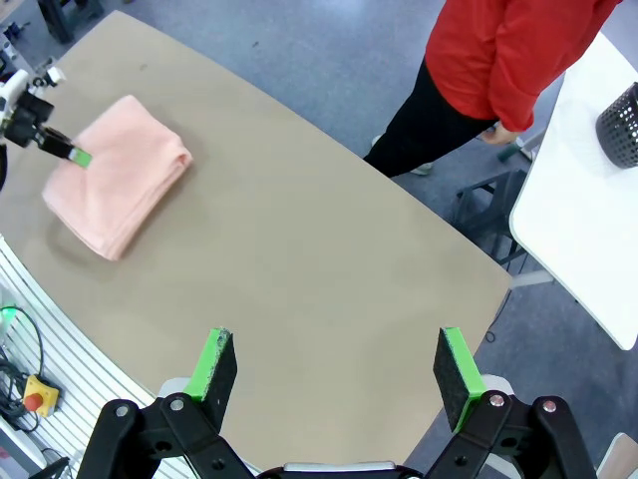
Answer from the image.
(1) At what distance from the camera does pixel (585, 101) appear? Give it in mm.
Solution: 873 mm.
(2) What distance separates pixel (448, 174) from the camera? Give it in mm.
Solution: 1792 mm.
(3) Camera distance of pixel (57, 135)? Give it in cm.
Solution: 47.2 cm.
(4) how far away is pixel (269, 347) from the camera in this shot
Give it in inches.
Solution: 24.3 in.
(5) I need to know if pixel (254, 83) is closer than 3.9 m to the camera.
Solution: Yep.
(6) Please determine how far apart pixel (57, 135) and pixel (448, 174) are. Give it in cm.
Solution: 174.0 cm.
